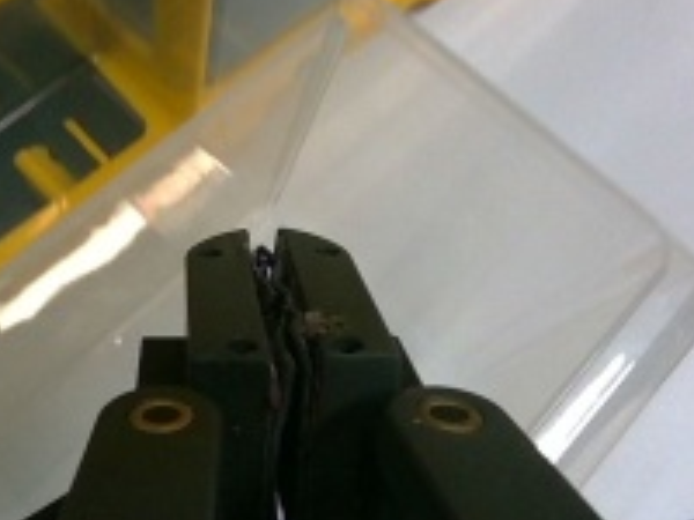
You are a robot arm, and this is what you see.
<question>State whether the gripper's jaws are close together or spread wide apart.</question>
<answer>The jaws are close together, with only a narrow gap between them.</answer>
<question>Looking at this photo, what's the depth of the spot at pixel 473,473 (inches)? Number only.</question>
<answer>2.7</answer>
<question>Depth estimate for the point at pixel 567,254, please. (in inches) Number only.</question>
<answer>5.6</answer>
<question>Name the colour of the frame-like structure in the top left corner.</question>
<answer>Yellow</answer>
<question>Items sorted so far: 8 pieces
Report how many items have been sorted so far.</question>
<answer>8 pieces</answer>
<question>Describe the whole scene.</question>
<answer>A dark two-jawed gripper reaches up from the bottom of the view over a clear, see-through container with shiny edges. A yellow structure with dark areas behind it fills the top left corner. The surface at the right is pale and plain.</answer>
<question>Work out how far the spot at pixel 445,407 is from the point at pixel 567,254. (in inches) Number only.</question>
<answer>2.7</answer>
